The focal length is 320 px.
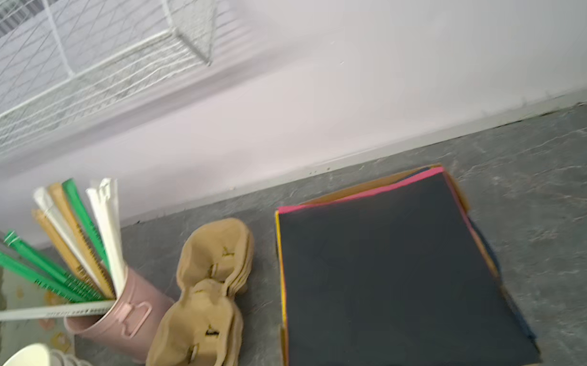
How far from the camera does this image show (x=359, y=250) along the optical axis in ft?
1.190

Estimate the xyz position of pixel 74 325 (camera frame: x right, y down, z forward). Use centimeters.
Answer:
(-27.0, 16.4, 35.5)

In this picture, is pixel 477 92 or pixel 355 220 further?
pixel 477 92

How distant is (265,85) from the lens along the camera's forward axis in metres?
0.483

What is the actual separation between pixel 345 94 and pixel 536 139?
0.243 meters

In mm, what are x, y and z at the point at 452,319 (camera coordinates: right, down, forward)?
(136, 113, 290)

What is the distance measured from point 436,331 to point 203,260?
303 millimetres

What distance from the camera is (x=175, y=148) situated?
55.0 centimetres

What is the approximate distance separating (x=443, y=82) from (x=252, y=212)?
32.7 cm

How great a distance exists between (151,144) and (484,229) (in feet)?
1.650

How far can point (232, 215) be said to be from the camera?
542 millimetres

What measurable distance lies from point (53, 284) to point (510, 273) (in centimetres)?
52.2

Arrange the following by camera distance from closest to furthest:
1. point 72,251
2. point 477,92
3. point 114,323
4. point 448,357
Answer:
point 448,357 → point 114,323 → point 72,251 → point 477,92

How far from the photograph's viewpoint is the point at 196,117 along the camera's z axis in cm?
51.4

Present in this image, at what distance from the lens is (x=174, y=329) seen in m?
0.370

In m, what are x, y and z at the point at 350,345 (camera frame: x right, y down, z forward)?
(0.053, 0.146, 0.305)

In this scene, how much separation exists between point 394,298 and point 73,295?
384 millimetres

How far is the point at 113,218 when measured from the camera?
36.1cm

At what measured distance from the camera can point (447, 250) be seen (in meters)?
0.334

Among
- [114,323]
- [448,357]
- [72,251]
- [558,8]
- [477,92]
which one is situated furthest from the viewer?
[477,92]

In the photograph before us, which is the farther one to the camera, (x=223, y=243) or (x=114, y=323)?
(x=223, y=243)

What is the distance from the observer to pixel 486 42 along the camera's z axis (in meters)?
0.452
